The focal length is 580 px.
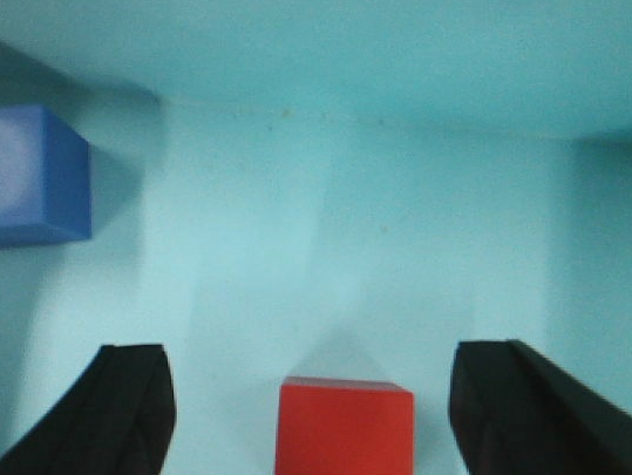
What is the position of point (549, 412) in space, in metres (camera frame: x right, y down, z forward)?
(0.038, 0.029, 0.097)

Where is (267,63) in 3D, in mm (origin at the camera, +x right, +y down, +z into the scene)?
(-15, -52, 173)

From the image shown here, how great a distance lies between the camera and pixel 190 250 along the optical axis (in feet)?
0.617

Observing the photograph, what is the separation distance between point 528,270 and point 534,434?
0.102 m

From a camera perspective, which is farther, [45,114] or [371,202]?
[371,202]

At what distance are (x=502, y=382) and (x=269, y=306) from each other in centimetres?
9.4

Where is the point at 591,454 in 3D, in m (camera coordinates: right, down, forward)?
(0.040, 0.031, 0.086)

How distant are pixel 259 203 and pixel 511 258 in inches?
3.33

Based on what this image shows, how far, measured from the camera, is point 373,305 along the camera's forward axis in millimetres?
136

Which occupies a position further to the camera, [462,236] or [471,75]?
[462,236]

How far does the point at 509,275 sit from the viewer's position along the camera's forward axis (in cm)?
19.2

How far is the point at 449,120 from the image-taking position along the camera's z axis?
0.635 feet

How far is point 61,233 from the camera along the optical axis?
0.174 m

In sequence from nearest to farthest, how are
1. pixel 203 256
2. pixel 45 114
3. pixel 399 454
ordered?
1. pixel 399 454
2. pixel 45 114
3. pixel 203 256

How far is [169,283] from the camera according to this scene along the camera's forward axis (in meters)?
0.187

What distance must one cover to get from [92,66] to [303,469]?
5.40 inches

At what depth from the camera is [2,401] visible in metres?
0.181

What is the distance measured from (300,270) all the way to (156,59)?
8.0 centimetres

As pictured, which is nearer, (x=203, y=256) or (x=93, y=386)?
(x=93, y=386)

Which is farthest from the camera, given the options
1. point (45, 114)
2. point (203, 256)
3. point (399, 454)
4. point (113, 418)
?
point (203, 256)

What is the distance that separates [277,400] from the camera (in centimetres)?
15.7

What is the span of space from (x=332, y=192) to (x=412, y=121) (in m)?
0.037

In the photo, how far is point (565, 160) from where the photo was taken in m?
0.198
